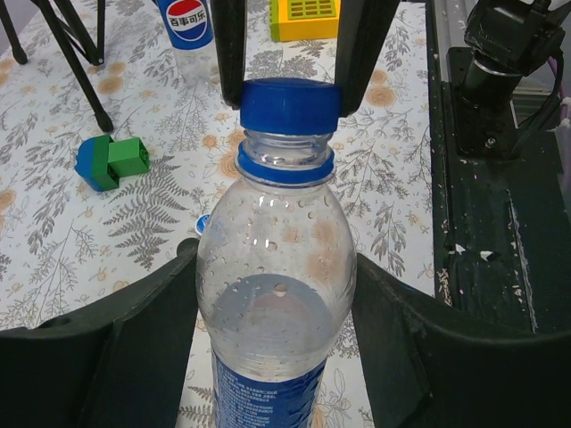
**Question:** is point (x=466, y=191) behind point (x=368, y=340) depth-wise
**Answer:** yes

**Question:** is point (x=36, y=119) behind point (x=451, y=288) depth-wise
**Answer:** yes

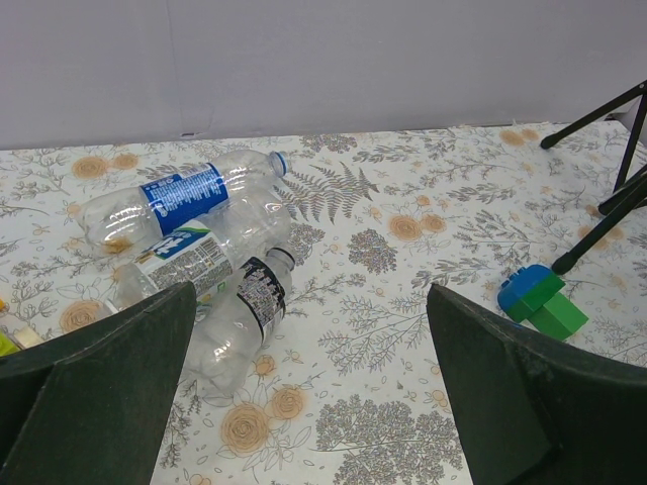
**Question:** is point (x=53, y=30) behind point (x=114, y=445) depth-wise
**Answer:** yes

**Question:** is point (x=30, y=278) behind point (x=112, y=97) depth-wise
**Answer:** no

